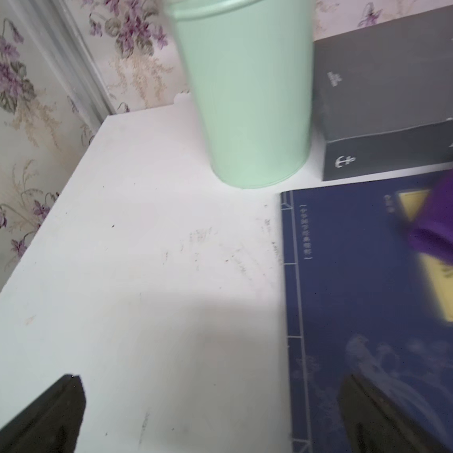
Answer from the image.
how much do i slide the jaws over and up or down so they're lined up on the dark book at column 432, row 85
Answer in a sentence. Answer: The sideways and vertical offset from the gripper's axis to the dark book at column 432, row 85 is 17.9 centimetres to the right and 9.2 centimetres up.
How far forward of the tool tip is the dark book at column 432, row 85, along the tool axis? Answer in a sentence. Answer: Counting only the direction the gripper points, the dark book at column 432, row 85 is ahead of the jaw tips by 18.2 centimetres.
